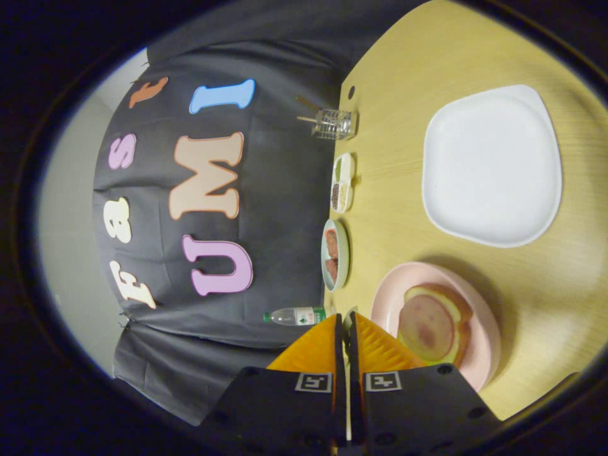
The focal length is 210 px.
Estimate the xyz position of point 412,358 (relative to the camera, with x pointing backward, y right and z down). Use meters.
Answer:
(-0.069, 0.047, 0.071)

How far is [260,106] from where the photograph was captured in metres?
0.714

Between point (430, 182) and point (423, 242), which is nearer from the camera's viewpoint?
point (430, 182)

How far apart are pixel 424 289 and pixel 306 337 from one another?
11.5cm

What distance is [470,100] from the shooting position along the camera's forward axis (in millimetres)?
103

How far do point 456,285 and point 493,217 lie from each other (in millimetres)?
69

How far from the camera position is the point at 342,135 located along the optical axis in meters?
0.464

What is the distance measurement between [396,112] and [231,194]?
685mm

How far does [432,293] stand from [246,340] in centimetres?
102.8

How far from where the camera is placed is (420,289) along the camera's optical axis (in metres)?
0.156

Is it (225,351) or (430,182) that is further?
(225,351)

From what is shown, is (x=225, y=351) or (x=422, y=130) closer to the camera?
(x=422, y=130)

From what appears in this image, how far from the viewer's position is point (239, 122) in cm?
72.8

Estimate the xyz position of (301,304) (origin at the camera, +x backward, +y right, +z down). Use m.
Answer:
(-0.912, -0.026, 0.409)

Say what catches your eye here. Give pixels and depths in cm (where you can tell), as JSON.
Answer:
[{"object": "small teal plate", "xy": [325, 237], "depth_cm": 63.2}, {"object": "pink plate", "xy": [482, 354], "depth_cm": 8.2}, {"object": "white square tray", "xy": [493, 164], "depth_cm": 10.3}, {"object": "wooden table", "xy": [584, 266]}, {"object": "glass", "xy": [332, 123]}, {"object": "water bottle", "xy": [296, 315]}]

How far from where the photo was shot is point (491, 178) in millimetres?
107

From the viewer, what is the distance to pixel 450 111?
0.135 metres

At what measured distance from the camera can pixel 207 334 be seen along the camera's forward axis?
91.0 cm
